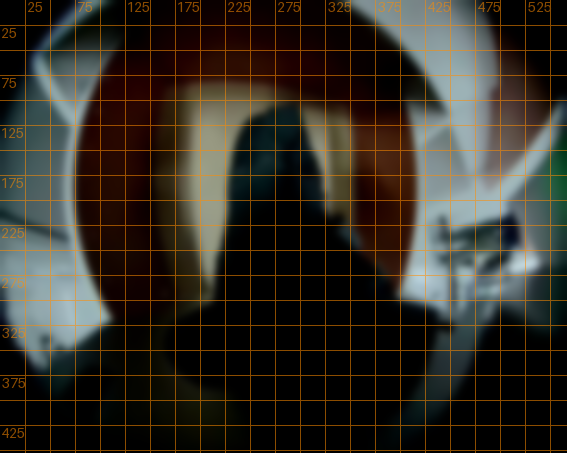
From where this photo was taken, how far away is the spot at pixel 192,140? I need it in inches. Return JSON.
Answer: {"estimate_in": 4.7}
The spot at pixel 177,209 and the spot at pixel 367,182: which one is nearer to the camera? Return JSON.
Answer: {"estimate": "spot at pixel 177,209"}
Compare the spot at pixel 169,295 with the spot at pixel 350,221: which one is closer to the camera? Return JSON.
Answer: {"estimate": "spot at pixel 169,295"}
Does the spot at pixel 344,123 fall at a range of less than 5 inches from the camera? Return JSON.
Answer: {"estimate": false}
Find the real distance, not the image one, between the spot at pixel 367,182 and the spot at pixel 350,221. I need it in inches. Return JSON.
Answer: {"estimate_in": 2.6}
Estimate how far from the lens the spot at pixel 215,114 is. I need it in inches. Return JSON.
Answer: {"estimate_in": 4.7}
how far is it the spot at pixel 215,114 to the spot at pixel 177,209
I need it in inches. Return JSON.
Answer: {"estimate_in": 4.7}
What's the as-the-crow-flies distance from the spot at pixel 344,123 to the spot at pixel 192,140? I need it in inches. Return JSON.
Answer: {"estimate_in": 8.5}
